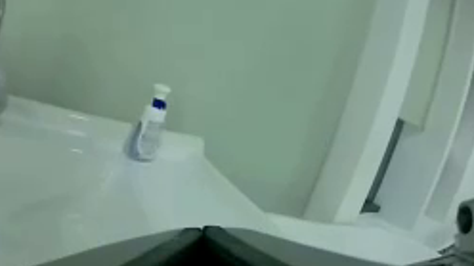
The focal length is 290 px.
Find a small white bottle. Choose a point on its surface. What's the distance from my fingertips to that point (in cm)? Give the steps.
Where the fingertips would meet: pixel (219, 231), depth ≈ 11.0 cm
Small white bottle: pixel (148, 133), depth ≈ 58.4 cm
Forward = object depth - fingertip depth = 58.4 - 11.0 = 47.4 cm
Right of the fingertips ≈ -11.5 cm
Down from the fingertips ≈ 1.8 cm
Distance = sqrt(forward^2 + right^2 + down^2) = sqrt(47.4^2 + (-11.5)^2 + 1.8^2) = 48.8 cm
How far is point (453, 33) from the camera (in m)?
1.656
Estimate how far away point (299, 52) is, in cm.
103.6
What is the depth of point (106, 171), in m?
0.532
